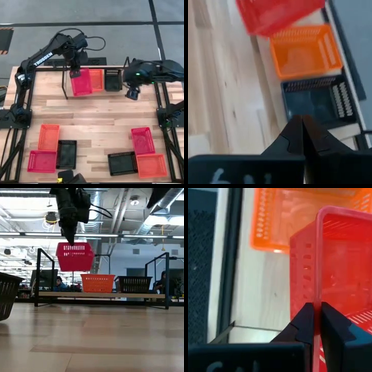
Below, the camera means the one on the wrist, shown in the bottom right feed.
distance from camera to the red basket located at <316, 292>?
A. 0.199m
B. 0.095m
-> B. 0.095m
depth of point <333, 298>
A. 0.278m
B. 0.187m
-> B. 0.187m
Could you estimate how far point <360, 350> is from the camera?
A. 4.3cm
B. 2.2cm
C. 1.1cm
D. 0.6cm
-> A. 4.3cm
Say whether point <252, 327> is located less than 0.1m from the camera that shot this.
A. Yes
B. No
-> B. No
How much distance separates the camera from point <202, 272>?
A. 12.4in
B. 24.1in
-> B. 24.1in
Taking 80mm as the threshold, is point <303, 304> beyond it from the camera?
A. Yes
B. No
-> A. Yes
